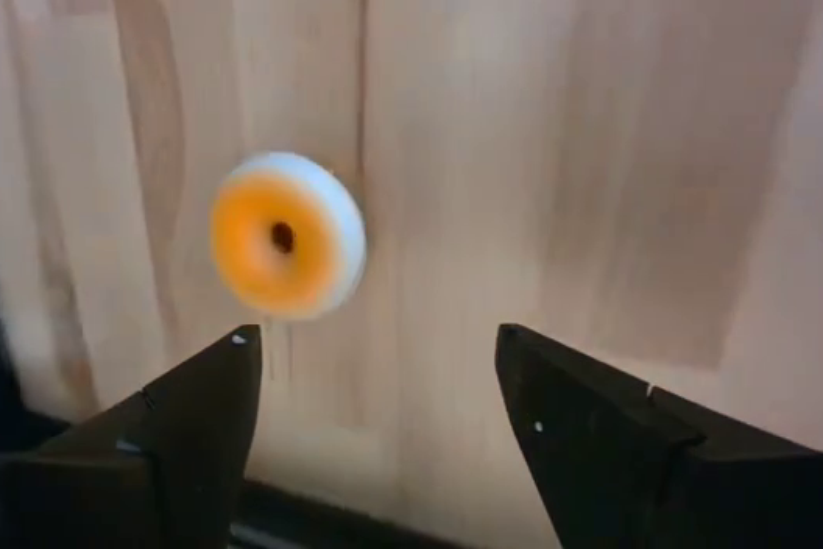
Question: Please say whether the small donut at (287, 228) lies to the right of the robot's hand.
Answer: No

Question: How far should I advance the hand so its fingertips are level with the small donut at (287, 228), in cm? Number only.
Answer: 5.4

